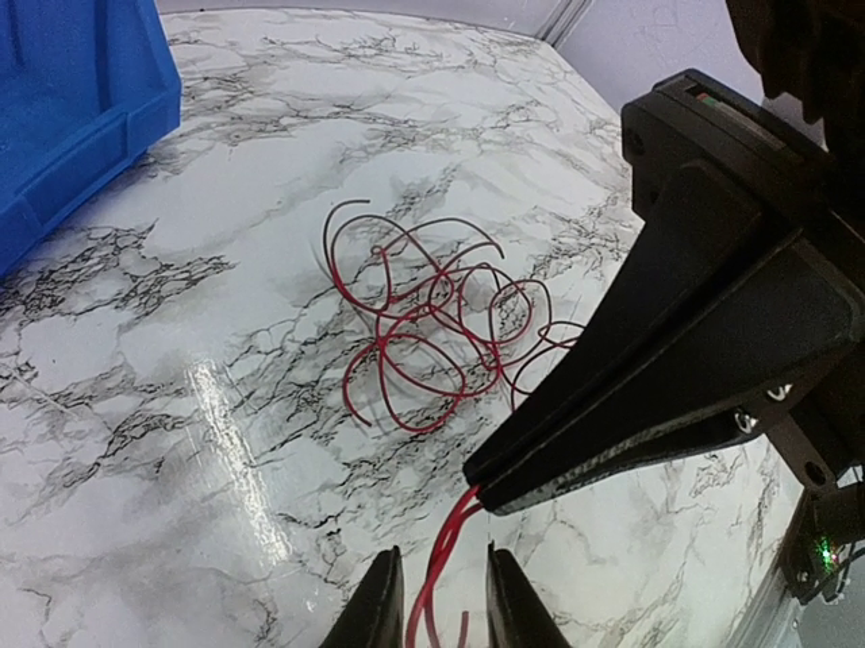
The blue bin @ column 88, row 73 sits 33.6 cm from the gripper's fingertips.
